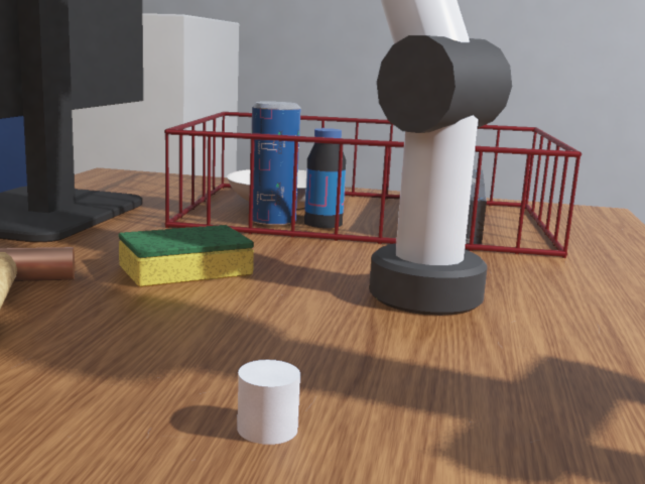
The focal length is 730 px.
**Question:** Give me the range from the camera to the bottle seen at (x=324, y=182). I need it in centimetres. Digits only.
**Answer:** 80.1

**Question:** Which of these is closer to the viewer: the spot at pixel (x=176, y=129) or the sponge seen at (x=184, y=254)?
**Answer:** sponge seen at (x=184, y=254)

**Question:** How far is the monitor seen at (x=2, y=79) from where the picture was taken? I need it in centimetres. Digits only.
**Answer:** 71.8

**Question:** Farther one, the spot at pixel (x=84, y=35) or the spot at pixel (x=151, y=298)?
**Answer:** spot at pixel (x=84, y=35)

